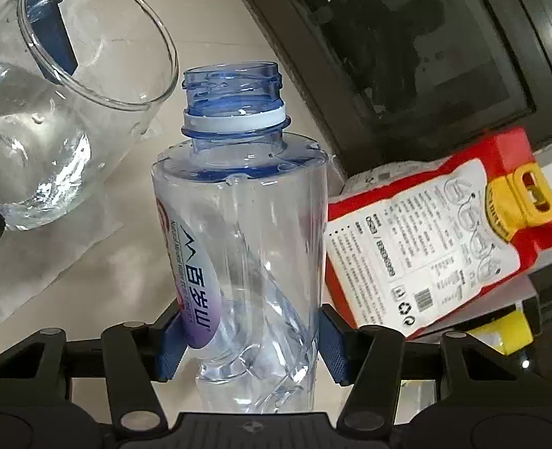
Operator: distance camera the spot at (318, 169)
Answer in m.
Robot: 0.099 m.
Operator: distance camera the spot at (216, 85)
Answer in m.
Robot: 0.091 m.
Operator: distance camera the spot at (492, 326)
Answer in m.
Robot: 0.440 m.
Operator: distance camera the spot at (270, 81)
Answer in m.
Robot: 0.095 m.
Operator: distance camera the spot at (466, 122)
Answer in m.
Robot: 0.755 m.
Operator: distance camera the spot at (348, 225)
Answer in m.
Robot: 0.483 m.
Operator: What's the 3D distance the spot at (270, 81) to the spot at (414, 191)? Answer in m.
Robot: 0.430 m.
Operator: Roughly how far is the spot at (492, 326) from the spot at (348, 225) in the actual scene? Answer in m.
Robot: 0.246 m.
